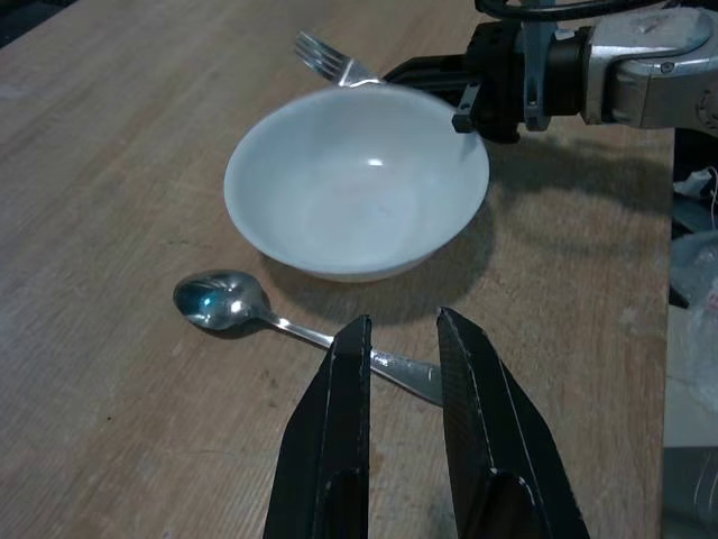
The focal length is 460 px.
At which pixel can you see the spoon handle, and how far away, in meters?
(387, 364), 0.241 meters

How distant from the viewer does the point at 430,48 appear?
0.44 metres

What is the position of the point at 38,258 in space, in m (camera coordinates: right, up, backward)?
(-0.214, 0.005, -0.302)

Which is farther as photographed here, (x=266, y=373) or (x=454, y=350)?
(x=266, y=373)

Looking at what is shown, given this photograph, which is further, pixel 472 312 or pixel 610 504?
pixel 472 312

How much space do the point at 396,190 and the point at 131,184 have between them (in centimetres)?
20.1

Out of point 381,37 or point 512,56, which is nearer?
point 512,56

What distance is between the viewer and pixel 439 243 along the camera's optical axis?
242 millimetres

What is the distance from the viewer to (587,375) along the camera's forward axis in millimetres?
237

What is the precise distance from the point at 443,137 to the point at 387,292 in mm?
108

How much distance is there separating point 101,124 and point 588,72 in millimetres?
381

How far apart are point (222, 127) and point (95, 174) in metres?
0.10

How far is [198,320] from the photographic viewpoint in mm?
262

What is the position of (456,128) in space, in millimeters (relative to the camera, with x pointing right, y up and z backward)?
(58, 85, -280)

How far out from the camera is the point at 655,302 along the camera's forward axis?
0.850 ft

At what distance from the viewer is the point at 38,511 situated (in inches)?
8.24

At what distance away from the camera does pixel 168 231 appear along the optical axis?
313mm

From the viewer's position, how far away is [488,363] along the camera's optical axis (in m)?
0.08
